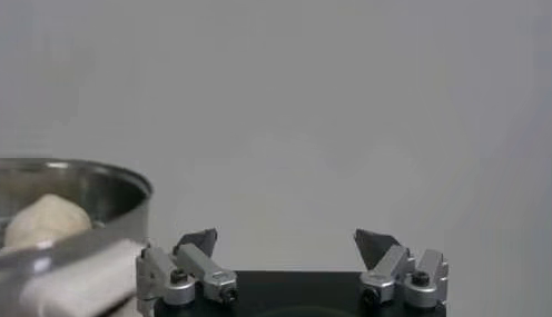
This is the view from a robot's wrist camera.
> Quick one: depth of the spot at pixel column 311, row 235?
0.539 m.
> Give me the direct distance from the spot at pixel column 371, row 204 to the spot at pixel column 311, row 235.
0.100 m.
> Depth of the spot at pixel column 89, row 99 minus depth of the spot at pixel column 371, row 204?
0.144 m.
> nearer the camera? the spot at pixel column 81, row 269 or the spot at pixel column 405, row 5
The spot at pixel column 81, row 269.
> How far is the spot at pixel column 89, row 99 away from the spot at pixel column 405, row 5?
0.542 m.
